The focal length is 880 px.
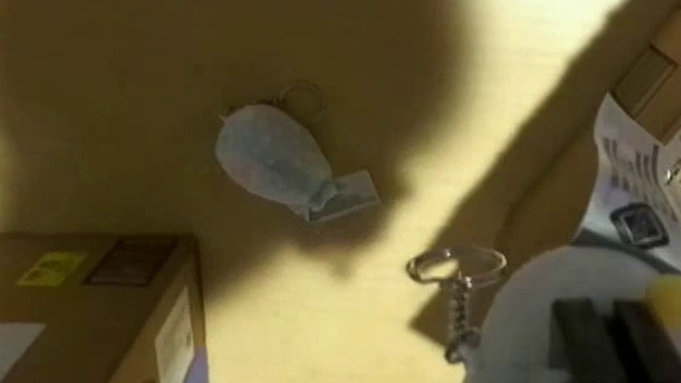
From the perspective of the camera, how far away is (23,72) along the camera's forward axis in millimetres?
581

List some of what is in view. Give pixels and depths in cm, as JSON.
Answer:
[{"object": "toy", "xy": [541, 291], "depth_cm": 17.5}]

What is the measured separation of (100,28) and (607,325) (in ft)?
1.559

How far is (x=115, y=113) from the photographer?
0.585 m

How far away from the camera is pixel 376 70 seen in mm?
561

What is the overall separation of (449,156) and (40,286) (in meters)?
0.260

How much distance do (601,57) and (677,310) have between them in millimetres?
407

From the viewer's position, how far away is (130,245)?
0.586m

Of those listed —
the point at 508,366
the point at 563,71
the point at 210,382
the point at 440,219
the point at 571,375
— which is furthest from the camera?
the point at 210,382

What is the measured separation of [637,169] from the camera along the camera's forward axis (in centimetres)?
21.1

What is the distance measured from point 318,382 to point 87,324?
0.206 meters

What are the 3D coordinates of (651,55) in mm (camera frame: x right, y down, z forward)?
(180, -79, 499)

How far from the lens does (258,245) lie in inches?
23.85

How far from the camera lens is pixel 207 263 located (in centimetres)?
61.3

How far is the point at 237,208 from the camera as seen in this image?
598 millimetres

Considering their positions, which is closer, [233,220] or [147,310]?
[147,310]

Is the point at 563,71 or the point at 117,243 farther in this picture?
the point at 117,243

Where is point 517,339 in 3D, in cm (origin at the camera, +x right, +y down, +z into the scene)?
(3.5, 2.9, 16.9)
